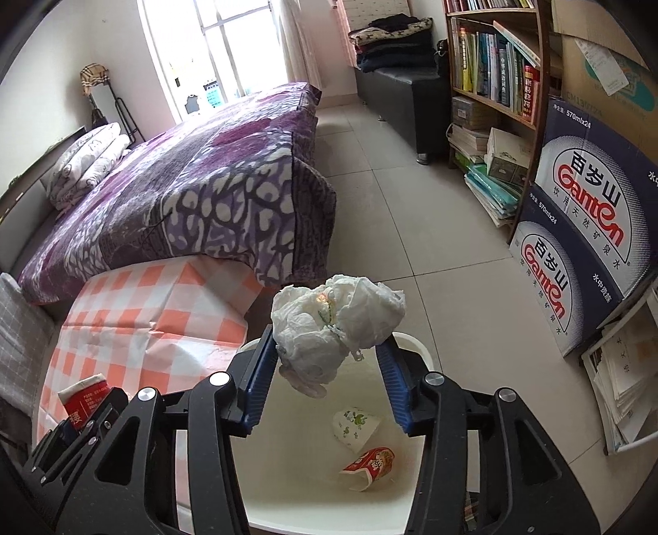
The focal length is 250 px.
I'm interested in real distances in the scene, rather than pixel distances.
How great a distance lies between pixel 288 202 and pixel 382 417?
1.376ft

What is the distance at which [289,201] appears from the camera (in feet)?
1.41

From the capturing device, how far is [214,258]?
0.48 meters

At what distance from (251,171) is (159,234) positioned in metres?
0.24

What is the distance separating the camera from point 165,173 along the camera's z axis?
1.766ft

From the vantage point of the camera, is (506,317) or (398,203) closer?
(506,317)

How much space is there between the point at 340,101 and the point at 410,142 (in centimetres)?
139.1

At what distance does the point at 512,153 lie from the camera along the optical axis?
0.51 meters

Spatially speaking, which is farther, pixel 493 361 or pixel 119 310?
pixel 493 361

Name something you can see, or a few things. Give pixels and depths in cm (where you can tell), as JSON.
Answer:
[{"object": "red wrapper", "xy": [367, 463], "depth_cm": 32.1}, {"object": "bookshelf", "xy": [493, 74]}, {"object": "paper cup", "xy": [355, 424], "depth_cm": 38.2}, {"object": "crumpled white plastic wad", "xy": [333, 324], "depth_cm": 9.8}, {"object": "floor", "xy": [548, 405]}]

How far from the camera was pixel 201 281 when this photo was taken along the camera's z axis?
0.40m

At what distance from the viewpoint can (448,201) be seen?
2.651 ft

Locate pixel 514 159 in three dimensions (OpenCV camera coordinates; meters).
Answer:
(0.503, -0.299, 0.505)

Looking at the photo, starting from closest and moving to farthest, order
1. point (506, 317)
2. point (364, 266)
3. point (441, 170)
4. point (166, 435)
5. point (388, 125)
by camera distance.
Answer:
1. point (166, 435)
2. point (506, 317)
3. point (364, 266)
4. point (441, 170)
5. point (388, 125)

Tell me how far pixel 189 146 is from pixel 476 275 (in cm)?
93.6

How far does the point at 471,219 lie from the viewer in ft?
2.39

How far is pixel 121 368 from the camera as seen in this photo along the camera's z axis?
0.923ft

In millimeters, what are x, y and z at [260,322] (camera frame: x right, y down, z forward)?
(-167, 132, 598)
